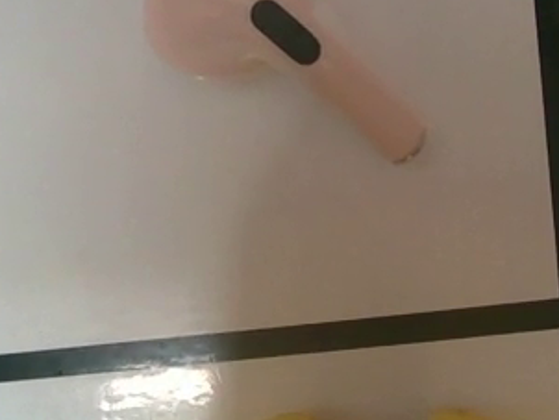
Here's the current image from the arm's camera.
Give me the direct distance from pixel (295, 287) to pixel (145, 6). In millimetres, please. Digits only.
38
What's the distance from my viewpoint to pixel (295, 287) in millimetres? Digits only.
91
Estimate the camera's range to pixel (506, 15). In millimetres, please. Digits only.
78
